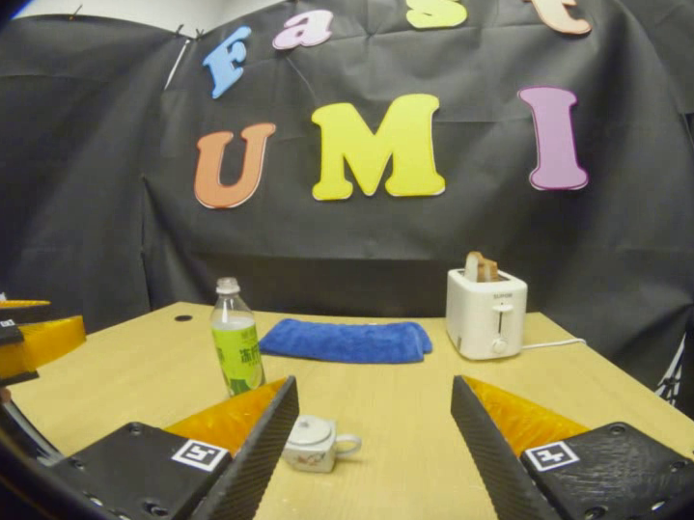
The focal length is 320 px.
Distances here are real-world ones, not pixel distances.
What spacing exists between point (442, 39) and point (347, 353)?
101.8 cm

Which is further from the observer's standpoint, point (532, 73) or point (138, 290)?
point (138, 290)

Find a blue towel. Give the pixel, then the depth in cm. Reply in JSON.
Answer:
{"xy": [345, 341], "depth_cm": 67.7}

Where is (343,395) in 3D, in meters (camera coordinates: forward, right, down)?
(0.461, -0.009, 0.241)

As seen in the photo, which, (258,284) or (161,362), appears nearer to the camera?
(161,362)

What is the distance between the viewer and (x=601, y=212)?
595 mm

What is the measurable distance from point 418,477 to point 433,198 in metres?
0.696

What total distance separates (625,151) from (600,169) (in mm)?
104

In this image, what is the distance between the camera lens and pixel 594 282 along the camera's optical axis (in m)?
0.633

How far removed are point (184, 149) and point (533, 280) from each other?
1.292 m

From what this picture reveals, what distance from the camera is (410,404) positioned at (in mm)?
419

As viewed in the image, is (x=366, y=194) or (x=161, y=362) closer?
(x=161, y=362)

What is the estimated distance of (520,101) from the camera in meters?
0.638

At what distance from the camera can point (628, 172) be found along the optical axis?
531 mm

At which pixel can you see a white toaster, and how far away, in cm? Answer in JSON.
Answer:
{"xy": [486, 314], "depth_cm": 52.0}

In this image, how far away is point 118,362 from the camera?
518mm

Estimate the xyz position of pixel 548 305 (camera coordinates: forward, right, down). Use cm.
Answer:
(72.6, 54.2, 13.6)

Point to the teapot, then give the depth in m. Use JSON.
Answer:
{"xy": [319, 443], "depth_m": 0.258}

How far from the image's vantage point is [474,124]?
0.702 m

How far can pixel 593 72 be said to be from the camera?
519 mm
